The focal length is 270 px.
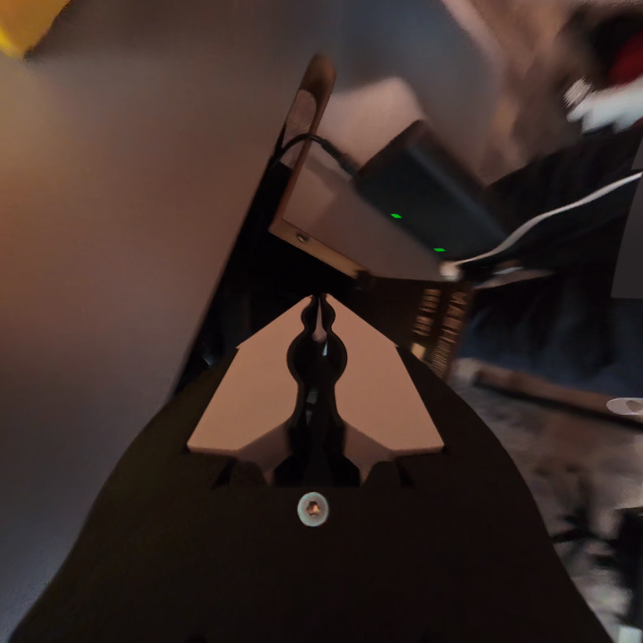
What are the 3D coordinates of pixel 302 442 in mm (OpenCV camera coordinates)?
(-14, 94, 208)

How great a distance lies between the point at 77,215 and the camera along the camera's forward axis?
129 mm

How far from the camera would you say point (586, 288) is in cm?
38.9

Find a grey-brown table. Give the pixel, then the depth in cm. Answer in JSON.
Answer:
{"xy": [122, 208], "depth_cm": 13.7}

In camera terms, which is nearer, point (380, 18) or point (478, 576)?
point (478, 576)

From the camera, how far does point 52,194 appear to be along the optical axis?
0.125 m

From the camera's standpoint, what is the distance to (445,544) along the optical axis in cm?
4.6

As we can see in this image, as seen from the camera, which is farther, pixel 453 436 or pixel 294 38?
pixel 294 38

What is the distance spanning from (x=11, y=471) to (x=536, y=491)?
228.3 centimetres

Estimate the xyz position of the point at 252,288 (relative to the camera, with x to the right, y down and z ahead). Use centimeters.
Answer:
(-5.4, -2.6, 21.1)

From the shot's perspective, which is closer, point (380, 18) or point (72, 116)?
point (72, 116)

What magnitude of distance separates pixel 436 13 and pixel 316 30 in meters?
0.131

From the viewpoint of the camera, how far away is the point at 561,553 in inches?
67.26

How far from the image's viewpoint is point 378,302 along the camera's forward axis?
0.672 feet

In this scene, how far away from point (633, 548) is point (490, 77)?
2.169 metres

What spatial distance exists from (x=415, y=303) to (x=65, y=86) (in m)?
0.217

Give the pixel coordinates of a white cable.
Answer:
[529, 226]

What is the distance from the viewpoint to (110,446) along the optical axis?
137 millimetres

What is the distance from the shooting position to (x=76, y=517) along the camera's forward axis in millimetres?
132
